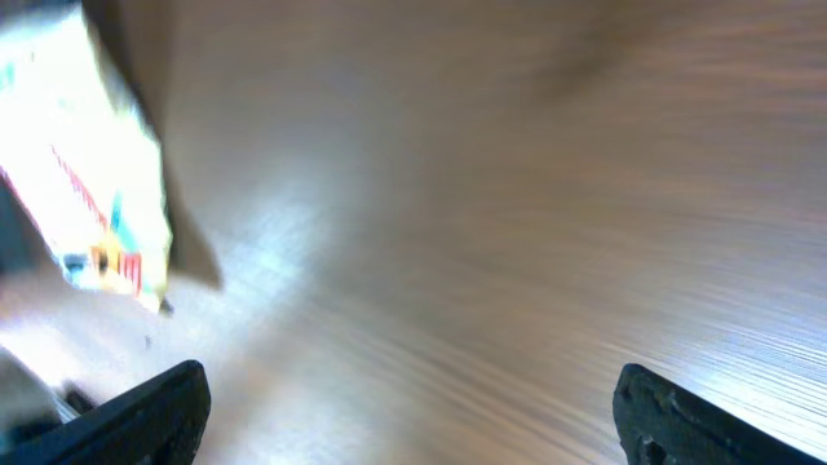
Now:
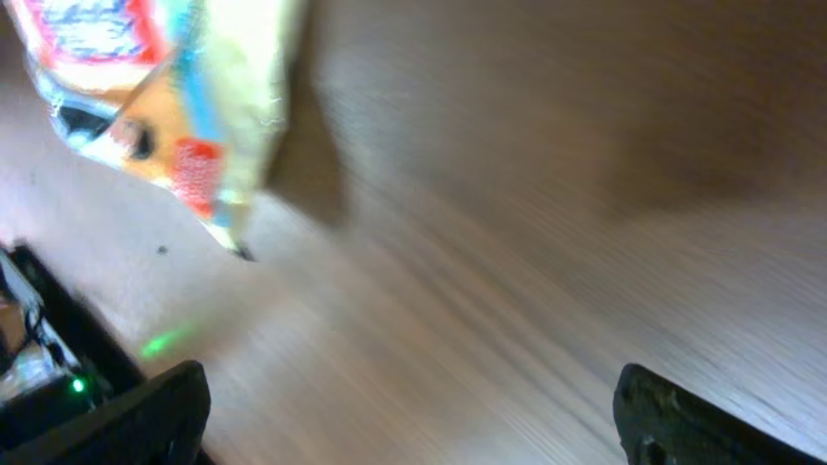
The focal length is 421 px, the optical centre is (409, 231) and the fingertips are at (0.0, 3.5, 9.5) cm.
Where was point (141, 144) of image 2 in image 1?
[101, 261]
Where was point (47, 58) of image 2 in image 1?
[55, 240]
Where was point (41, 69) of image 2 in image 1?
[53, 248]
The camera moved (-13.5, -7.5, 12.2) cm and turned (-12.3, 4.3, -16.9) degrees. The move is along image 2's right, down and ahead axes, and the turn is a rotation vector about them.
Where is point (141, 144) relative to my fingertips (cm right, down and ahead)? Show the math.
In image 1: (101, 261)
Lens distortion: small
Corrected for the turn = (101, 261) rotated by (12.3, -4.3, 16.9) degrees = (58, 65)
Disparity in x = 58 - 141 = -83 px
Pixels from centre = 58 - 409 = -351 px
Depth = (focal length * move right - pixels from centre * move ahead) / disparity = (421 * (-13.5) - (-351) * 12.2) / (-83) = (-5683.5 - (-4282.2)) / (-83) = -1401.3 / (-83) = 16.9 cm
Right of the camera = (x - centre x) * depth / focal length = (141 - 409) * 16.9 / 421 = -10.8 cm
Down from the camera = (y - centre y) * depth / focal length = (144 - 231) * 16.9 / 421 = -3.5 cm
From the fingertips = (right, down, depth) - fingertips = (-10.8, -3.5, 16.9) - (0.0, 3.5, 9.5) = (-10.8, -7.0, 7.4) cm
Between the fingers? no
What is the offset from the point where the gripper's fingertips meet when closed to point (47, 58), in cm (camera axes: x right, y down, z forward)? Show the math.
In image 1: (55, 240)
Lens distortion: too large to triangulate
Estimated depth: about 15.7 cm
Right of the camera: about -13.7 cm
Down from the camera: about -6.5 cm
From the fingertips = (right, down, depth) - fingertips = (-13.7, -6.5, 15.7) - (0.0, 3.5, 9.5) = (-13.7, -10.0, 6.2) cm
Between the fingers? no
